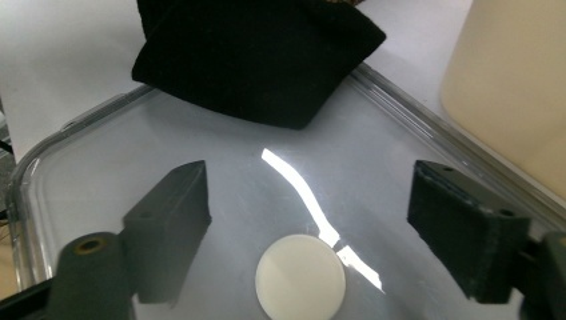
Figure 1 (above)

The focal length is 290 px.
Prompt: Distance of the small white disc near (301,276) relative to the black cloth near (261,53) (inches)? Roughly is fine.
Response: From the black cloth near (261,53) to the small white disc near (301,276) it is 4in.

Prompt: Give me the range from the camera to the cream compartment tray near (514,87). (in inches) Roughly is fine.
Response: The camera depth at the cream compartment tray near (514,87) is 4in.

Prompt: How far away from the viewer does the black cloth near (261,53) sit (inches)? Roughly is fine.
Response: The estimated depth of the black cloth near (261,53) from the camera is 6in.

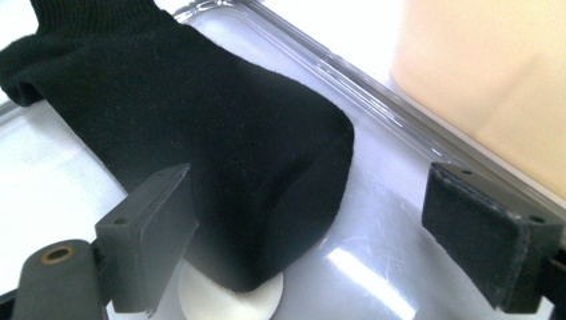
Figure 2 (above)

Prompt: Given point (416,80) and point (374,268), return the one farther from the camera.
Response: Between point (416,80) and point (374,268), the more distant from the lens is point (416,80).

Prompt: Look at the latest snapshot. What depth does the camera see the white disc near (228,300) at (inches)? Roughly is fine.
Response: As far as I can tell, the white disc near (228,300) is 4in from the camera.

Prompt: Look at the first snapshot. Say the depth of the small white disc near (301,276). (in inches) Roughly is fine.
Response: The camera depth at the small white disc near (301,276) is 4in.

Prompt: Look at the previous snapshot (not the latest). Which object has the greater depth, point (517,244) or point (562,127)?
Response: Of the two, point (517,244) and point (562,127), the farther is point (562,127).

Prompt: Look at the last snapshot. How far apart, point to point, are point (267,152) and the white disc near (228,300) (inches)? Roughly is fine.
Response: The Euclidean distance from point (267,152) to the white disc near (228,300) measures 2in.

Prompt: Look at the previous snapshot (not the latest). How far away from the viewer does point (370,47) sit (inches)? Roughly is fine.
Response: Point (370,47) sits 6in from the camera.

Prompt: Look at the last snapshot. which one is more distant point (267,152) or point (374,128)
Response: Of point (267,152) and point (374,128), the more distant from the viewpoint is point (374,128).

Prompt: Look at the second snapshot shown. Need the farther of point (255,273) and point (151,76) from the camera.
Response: Seen from the camera, of point (255,273) and point (151,76) the further one is point (151,76).

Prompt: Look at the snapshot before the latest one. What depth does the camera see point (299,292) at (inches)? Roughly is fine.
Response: As far as I can tell, point (299,292) is 4in from the camera.

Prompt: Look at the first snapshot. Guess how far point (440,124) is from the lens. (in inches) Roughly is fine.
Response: Relative to the camera, point (440,124) sits at a depth of 6in.

